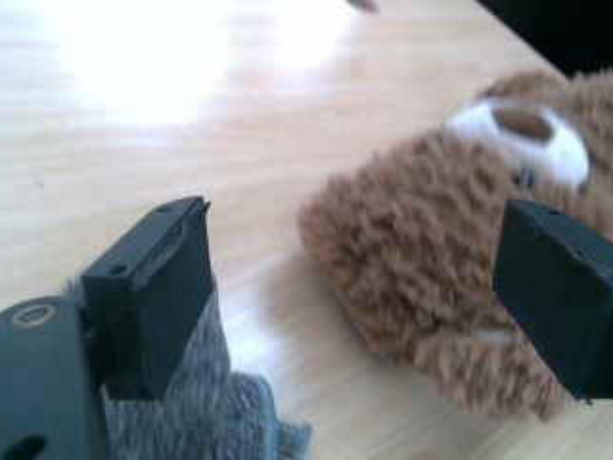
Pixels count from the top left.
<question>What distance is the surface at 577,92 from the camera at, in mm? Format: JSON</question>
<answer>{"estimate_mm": 227}</answer>
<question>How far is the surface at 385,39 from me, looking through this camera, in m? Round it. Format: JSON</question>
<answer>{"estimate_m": 0.45}</answer>
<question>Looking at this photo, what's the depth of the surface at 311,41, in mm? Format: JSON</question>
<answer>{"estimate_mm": 399}</answer>
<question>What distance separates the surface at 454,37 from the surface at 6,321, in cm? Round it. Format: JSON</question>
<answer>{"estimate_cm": 56}</answer>
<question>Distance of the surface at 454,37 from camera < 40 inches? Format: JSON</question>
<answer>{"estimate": true}</answer>
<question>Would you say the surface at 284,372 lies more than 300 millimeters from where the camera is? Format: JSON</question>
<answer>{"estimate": false}</answer>
